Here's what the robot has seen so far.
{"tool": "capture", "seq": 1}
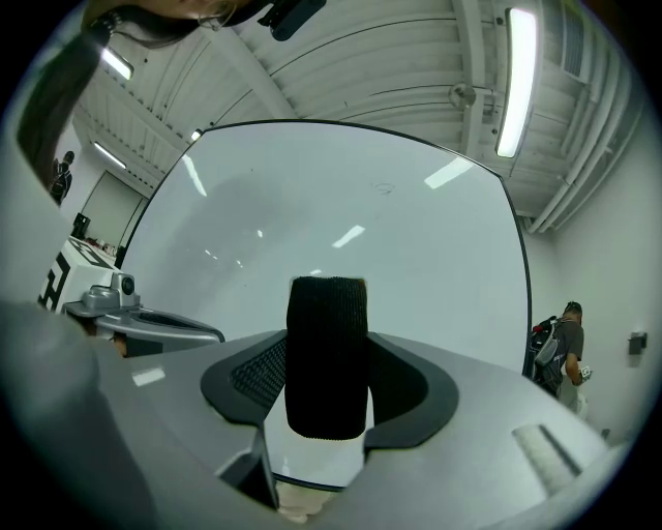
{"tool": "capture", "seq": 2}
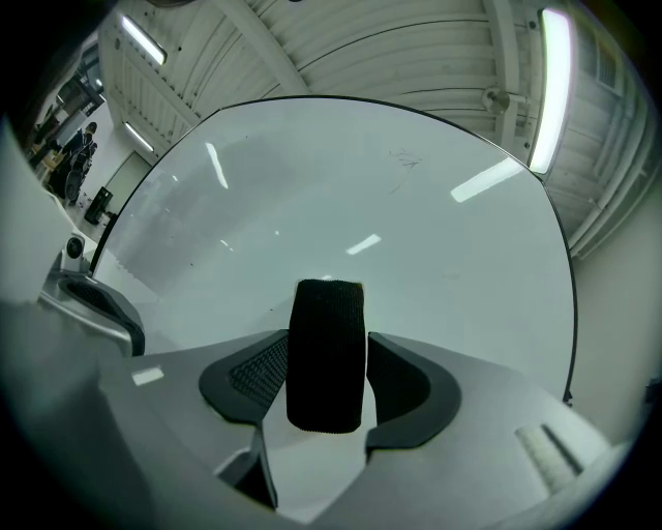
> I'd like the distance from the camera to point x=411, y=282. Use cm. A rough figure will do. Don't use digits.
fourteen centimetres
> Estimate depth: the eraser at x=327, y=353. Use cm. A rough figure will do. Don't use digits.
eight centimetres
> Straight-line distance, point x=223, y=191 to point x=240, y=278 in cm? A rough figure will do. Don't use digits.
fourteen centimetres
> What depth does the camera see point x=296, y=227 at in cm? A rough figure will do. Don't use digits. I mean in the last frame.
sixteen centimetres
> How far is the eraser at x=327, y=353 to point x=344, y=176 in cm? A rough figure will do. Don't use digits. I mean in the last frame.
nineteen centimetres
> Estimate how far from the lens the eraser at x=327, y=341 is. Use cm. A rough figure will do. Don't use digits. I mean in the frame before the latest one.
eight centimetres
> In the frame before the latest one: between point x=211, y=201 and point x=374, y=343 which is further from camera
point x=211, y=201
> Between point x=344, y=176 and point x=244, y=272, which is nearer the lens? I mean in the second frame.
point x=244, y=272
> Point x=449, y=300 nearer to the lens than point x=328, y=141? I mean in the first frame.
yes
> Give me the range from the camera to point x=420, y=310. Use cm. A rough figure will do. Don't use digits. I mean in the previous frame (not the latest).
twenty-three centimetres
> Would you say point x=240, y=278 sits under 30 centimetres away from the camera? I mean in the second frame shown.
yes
